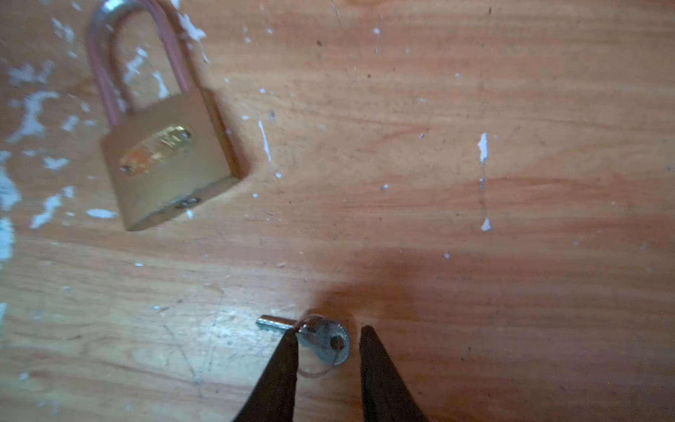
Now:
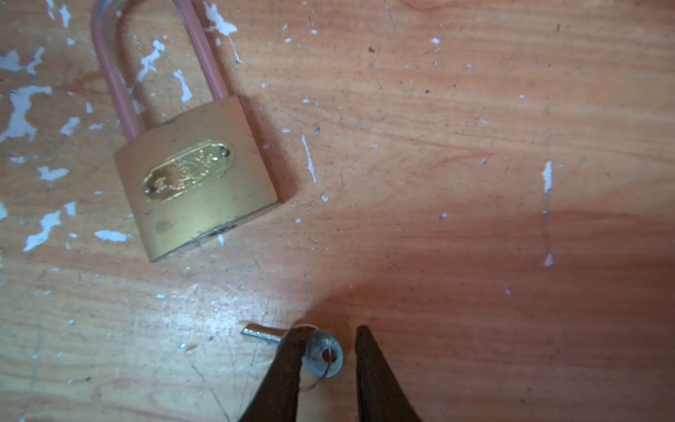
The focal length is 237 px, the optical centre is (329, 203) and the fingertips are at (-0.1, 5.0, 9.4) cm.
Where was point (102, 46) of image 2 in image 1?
[94, 54]
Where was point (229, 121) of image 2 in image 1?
[192, 109]
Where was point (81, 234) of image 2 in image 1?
[76, 212]
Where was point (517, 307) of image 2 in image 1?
[456, 270]
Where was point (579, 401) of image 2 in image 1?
[518, 359]
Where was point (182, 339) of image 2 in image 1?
[156, 302]
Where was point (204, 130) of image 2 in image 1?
[170, 117]
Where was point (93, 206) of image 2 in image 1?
[87, 189]
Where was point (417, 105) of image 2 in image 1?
[360, 88]
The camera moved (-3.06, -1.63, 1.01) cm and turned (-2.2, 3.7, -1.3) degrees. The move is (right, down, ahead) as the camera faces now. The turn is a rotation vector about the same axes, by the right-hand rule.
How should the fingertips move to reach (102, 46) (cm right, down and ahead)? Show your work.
Match in image 1: (94, 54)
Lens distortion: small
Without the rotation = (94, 54) rotated by (2.2, -3.7, 1.3) degrees = (58, 24)
Parallax in x = 58 − 102 = -44 px
Pixels from centre = 58 − 329 = -271 px
Depth = (focal length × move right − pixels from centre × move ahead) ÷ parallax = (237 × (-3.06) − (-271) × 1.01) ÷ (-44) = (-725.22 − (-273.71)) ÷ (-44) = -451.51 ÷ (-44) = 10.3 cm
Right of the camera ≈ -9.9 cm
Down from the camera ≈ -6.5 cm
Offset = (right, down, depth) − fingertips = (-9.9, -6.5, 10.3) − (-0.1, 5.0, 9.4) = (-9.8, -11.5, 0.9) cm
Would closing now pinch that exact spot? no
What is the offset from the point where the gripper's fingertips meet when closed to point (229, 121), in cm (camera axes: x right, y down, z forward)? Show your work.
Match in image 1: (192, 109)
Lens distortion: small
Without the rotation = (192, 109) rotated by (2.2, -3.7, 1.3) degrees = (171, 91)
Parallax in x = 171 − 229 = -58 px
Pixels from centre = 171 − 329 = -158 px
Depth = (focal length × move right − pixels from centre × move ahead) ÷ parallax = (237 × (-3.06) − (-158) × 1.01) ÷ (-58) = (-725.22 − (-159.58)) ÷ (-58) = -565.64 ÷ (-58) = 9.8 cm
Right of the camera ≈ -4.1 cm
Down from the camera ≈ -3.2 cm
Offset = (right, down, depth) − fingertips = (-4.1, -3.2, 9.8) − (-0.1, 5.0, 9.4) = (-4.0, -8.2, 0.4) cm
Would closing now pinch that exact spot? no
